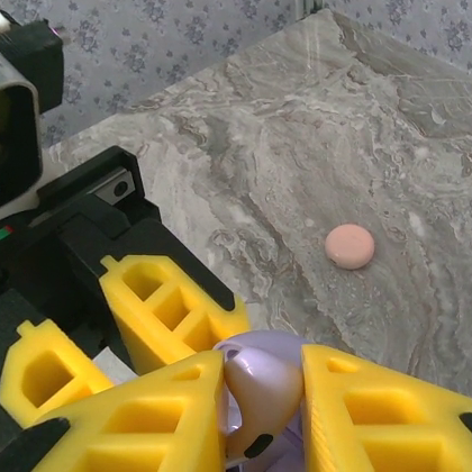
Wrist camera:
Across, is the pale pink disc seen at (348, 244) bigger than 6 cm?

nope

Give me the range from the camera to the marble seen at (328, 126). Roughly is fine. Tell me briefly.

The depth at the marble seen at (328, 126) is 59 cm.

How much distance separates the camera from the pale pink disc seen at (348, 244)? Roughly is fine. Answer in a sentence.

The distance between the camera and the pale pink disc seen at (348, 244) comes out to 44 cm.

